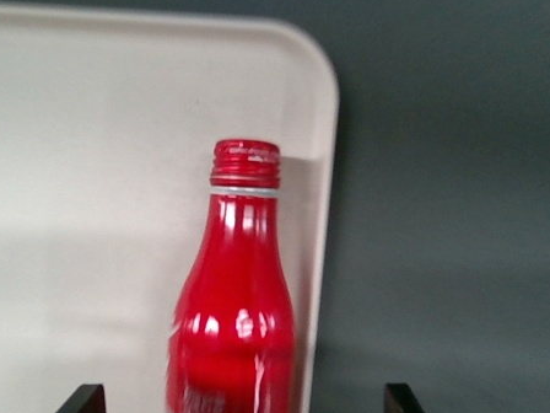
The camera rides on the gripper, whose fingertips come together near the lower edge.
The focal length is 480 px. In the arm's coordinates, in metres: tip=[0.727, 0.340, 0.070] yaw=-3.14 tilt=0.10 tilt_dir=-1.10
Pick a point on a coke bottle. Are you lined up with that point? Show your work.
Coke bottle: pixel (230, 396)
Spot straight below the gripper: (252, 351)
Error right in the picture ≈ -0.010 m
Error up in the picture ≈ -0.019 m
Picture right, in the arm's axes = (cos(yaw), sin(yaw)) = (cos(-3.14), sin(-3.14)) = (-1.000, -0.002)
Picture up, in the arm's axes = (-sin(yaw), cos(yaw)) = (0.002, -1.000)
Move = error right × picture right + error up × picture up = -0.010 × (-1.000, -0.002) + (-0.019) × (0.002, -1.000) = (0.010, 0.019) m
New position = tip + move = (0.727, 0.340) + (0.010, 0.019) = (0.737, 0.359) m
Distance to move = √(0.010² + 0.019²) = 0.021 m
Lined up (within 0.02 m)? 0.021 ≥ 0.02, so no
